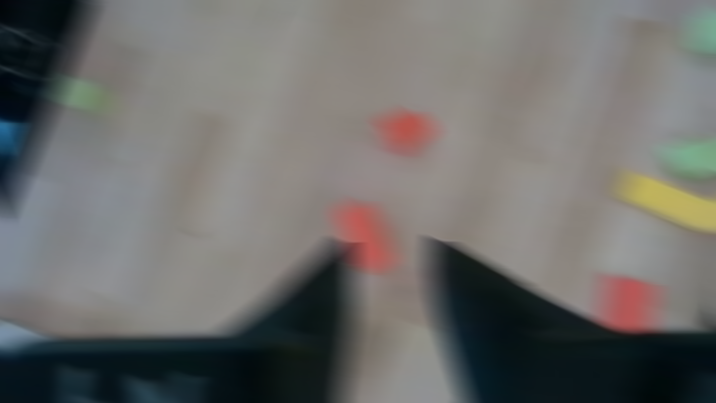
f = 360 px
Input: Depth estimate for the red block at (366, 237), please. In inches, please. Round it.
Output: Approximately 13 inches.
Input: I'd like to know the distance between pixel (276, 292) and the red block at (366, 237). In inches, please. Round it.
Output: Around 4 inches.
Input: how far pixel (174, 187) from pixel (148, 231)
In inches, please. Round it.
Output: 2 inches
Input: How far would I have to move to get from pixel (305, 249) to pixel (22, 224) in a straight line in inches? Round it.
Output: Straight line: 13 inches.
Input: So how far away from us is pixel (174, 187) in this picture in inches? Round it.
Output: I'd estimate 16 inches.
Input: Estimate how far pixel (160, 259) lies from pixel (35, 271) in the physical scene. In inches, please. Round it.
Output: Around 6 inches.
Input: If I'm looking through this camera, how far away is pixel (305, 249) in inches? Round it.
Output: I'd estimate 14 inches.
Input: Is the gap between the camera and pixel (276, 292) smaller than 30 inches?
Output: Yes.
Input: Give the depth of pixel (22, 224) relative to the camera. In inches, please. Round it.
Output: 17 inches from the camera.
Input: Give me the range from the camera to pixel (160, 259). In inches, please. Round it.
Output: Looks like 15 inches.
